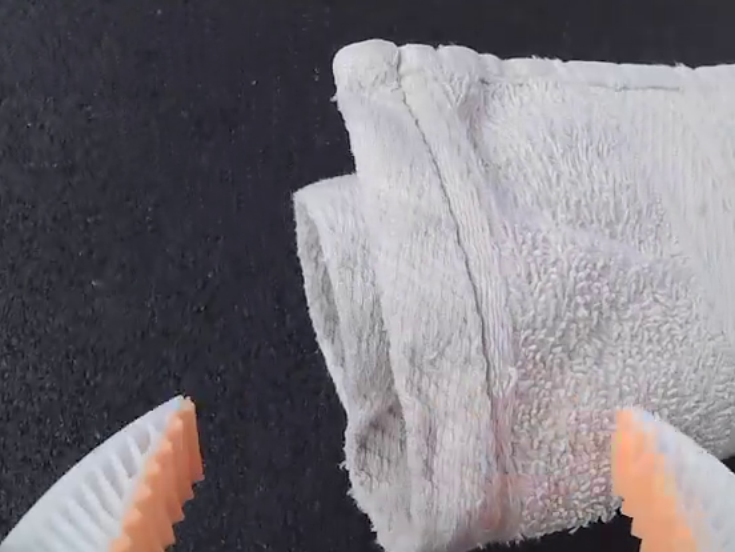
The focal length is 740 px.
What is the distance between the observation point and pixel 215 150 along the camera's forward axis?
6.60 inches

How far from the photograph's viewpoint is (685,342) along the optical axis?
0.422 feet

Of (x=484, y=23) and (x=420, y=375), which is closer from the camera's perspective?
(x=420, y=375)

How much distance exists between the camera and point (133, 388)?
5.93 inches

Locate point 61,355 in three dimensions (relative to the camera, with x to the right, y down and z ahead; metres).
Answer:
(-0.069, 0.017, 0.151)

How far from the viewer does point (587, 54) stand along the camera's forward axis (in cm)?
18.4

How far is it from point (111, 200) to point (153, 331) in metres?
0.034

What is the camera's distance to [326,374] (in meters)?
0.155

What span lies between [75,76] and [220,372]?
3.47 inches

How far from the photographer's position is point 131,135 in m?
0.167

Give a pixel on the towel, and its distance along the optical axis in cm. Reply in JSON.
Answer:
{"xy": [590, 256], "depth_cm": 12.8}

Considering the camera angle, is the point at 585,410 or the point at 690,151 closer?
the point at 585,410

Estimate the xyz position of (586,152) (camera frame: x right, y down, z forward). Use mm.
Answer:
(43, -25, 139)

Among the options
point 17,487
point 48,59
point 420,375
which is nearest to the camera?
point 420,375

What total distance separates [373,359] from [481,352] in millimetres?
18

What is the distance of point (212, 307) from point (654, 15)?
14.9 centimetres

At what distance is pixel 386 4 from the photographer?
18.3 cm

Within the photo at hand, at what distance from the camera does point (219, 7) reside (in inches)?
7.08
